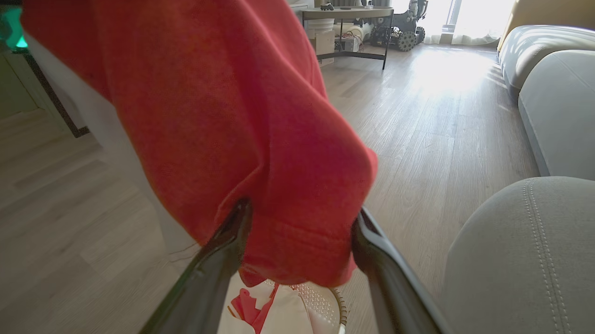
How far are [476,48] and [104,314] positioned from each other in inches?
142.65

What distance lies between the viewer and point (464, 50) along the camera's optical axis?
250.5 cm

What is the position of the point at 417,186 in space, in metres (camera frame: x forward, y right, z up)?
(0.802, 0.409, -0.066)

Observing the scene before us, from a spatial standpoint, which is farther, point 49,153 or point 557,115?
point 49,153

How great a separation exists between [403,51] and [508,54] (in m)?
1.137

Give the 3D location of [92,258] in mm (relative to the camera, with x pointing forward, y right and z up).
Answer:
(644, -579, -260)

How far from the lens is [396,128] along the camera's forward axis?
1.149 meters

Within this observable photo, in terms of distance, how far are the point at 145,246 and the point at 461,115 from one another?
4.913ft

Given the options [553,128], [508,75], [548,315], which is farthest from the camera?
[508,75]

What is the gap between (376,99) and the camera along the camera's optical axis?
1.468m

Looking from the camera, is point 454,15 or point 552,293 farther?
point 454,15

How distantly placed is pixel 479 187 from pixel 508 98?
1028 millimetres

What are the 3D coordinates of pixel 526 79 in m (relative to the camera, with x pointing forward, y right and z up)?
(1.156, 1.168, 0.446)

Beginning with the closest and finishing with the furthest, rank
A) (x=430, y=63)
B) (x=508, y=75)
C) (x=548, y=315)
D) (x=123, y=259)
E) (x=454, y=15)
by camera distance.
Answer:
(x=548, y=315) < (x=123, y=259) < (x=508, y=75) < (x=430, y=63) < (x=454, y=15)

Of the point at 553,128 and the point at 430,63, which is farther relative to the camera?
the point at 430,63

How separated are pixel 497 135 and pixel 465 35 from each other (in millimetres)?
2456

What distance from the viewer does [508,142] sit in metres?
0.986

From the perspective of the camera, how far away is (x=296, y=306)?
1.380ft

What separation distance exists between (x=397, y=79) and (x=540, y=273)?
1.795m

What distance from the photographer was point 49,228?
0.745 meters

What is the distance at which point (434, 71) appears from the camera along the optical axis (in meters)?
1.910

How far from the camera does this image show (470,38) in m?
2.715

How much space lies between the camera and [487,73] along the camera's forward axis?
1802 millimetres
